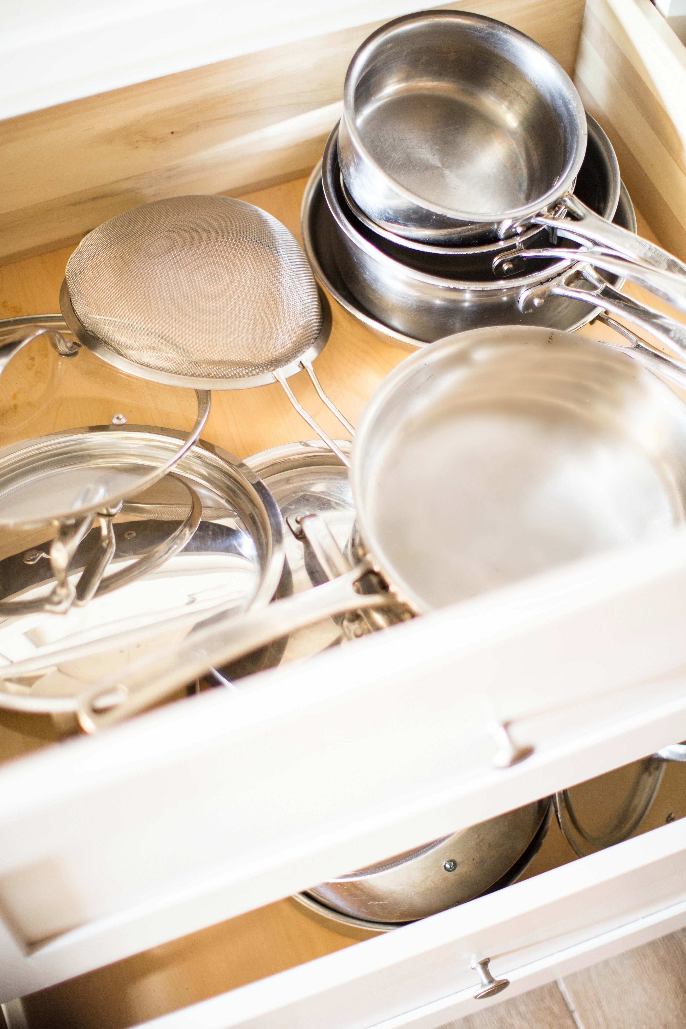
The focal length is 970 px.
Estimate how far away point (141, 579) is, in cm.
57.8
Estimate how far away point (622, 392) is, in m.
0.573
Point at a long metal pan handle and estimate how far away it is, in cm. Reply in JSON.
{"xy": [218, 650], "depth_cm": 49.2}
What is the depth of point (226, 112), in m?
0.661
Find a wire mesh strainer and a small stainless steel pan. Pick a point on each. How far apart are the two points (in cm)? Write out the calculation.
Wire mesh strainer: pixel (199, 296), depth ≈ 62.2 cm
Small stainless steel pan: pixel (458, 128), depth ≈ 68.4 cm
Gap in the image plane ≈ 21.9 cm
Depth gap = 68.4 - 62.2 = 6.2 cm
Straight-line distance = sqrt(gap in the image plane^2 + depth gap^2) = sqrt(21.9^2 + 6.2^2) = 22.8 cm
